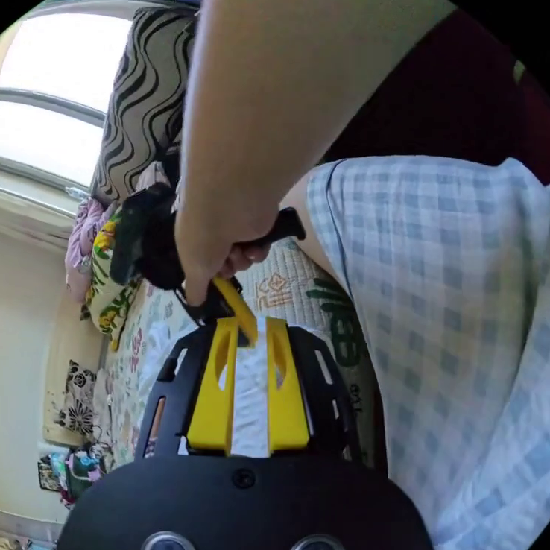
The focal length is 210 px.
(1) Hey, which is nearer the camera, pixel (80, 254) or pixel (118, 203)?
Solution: Pixel (80, 254).
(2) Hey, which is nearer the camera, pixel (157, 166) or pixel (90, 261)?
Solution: Pixel (157, 166).
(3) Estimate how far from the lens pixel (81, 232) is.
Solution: About 100.5 cm.
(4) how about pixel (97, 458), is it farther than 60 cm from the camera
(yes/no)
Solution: Yes.
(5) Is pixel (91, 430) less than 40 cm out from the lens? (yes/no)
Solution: No.
